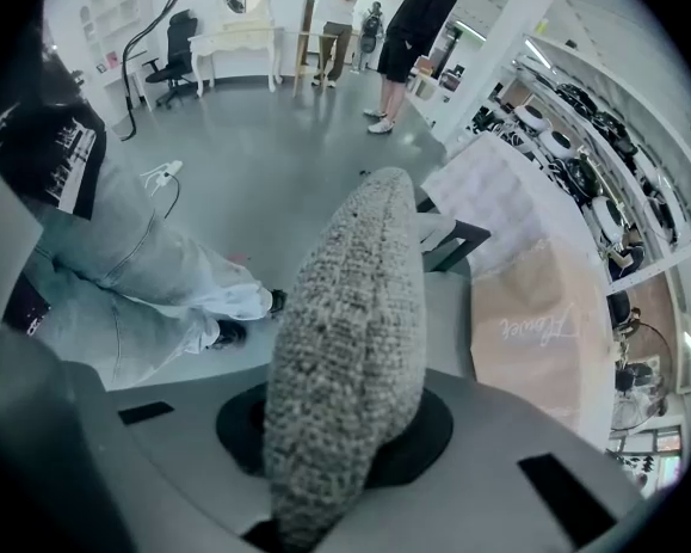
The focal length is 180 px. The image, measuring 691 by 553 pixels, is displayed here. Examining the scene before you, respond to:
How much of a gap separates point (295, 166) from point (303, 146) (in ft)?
0.893

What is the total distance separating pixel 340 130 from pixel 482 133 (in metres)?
1.403

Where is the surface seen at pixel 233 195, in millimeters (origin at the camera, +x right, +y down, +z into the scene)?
(-672, -482, 914)

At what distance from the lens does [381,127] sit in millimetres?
1426

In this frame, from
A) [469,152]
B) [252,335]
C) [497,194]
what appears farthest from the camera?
[252,335]

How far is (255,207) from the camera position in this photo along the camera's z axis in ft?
3.018

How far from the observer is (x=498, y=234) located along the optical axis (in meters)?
0.413

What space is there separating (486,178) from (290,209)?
36.14 inches

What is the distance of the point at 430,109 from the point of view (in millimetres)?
2176

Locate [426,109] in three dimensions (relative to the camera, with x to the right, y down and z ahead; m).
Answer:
(1.399, -2.787, 2.206)

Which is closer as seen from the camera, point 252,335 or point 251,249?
point 252,335

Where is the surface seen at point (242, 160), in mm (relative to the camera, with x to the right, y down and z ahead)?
(-715, -804, 1014)

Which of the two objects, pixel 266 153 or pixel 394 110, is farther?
pixel 394 110

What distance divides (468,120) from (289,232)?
7.552 feet

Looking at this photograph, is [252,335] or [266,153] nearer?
[252,335]

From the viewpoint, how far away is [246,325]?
74.4cm

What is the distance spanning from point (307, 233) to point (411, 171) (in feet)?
3.631

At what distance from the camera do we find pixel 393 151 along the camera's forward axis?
1.422 meters

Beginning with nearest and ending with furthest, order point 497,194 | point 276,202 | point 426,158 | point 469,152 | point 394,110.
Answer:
point 497,194 → point 469,152 → point 276,202 → point 394,110 → point 426,158

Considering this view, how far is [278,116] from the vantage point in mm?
1280

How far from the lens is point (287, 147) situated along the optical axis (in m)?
1.142

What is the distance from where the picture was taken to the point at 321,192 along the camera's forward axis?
1.053 m

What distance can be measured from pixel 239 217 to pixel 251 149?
65.0cm
